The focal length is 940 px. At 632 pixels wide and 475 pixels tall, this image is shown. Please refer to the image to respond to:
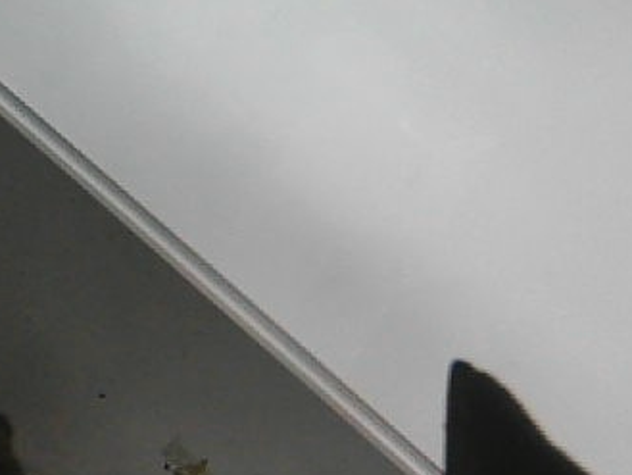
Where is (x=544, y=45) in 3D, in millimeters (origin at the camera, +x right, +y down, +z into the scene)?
(75, -64, 323)

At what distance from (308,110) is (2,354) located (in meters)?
0.861

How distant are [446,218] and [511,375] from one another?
0.076m

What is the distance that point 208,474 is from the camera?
1.140m

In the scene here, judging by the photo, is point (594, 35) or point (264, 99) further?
point (264, 99)

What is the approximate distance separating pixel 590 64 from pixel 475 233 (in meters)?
0.085

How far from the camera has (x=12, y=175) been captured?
1.186m

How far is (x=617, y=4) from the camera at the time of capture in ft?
0.999

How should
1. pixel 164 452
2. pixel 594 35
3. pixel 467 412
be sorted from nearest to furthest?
1. pixel 467 412
2. pixel 594 35
3. pixel 164 452

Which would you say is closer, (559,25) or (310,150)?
(559,25)

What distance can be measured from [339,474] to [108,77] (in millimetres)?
825

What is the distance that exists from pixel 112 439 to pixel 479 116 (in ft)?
2.908

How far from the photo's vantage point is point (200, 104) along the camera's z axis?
16.32 inches

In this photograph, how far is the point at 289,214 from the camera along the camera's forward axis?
422mm

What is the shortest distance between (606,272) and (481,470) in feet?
0.884

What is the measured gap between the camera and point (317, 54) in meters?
0.370

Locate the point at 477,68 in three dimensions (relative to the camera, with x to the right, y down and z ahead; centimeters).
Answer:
(5.6, -6.0, 34.0)

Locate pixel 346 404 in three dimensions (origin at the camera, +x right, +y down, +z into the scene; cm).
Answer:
(1.5, 8.1, 46.5)

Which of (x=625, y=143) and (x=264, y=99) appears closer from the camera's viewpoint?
(x=625, y=143)

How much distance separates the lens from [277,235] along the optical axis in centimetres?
43.2

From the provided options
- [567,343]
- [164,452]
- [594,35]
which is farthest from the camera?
[164,452]

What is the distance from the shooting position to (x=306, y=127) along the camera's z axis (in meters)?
0.392

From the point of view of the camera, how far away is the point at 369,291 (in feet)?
1.385
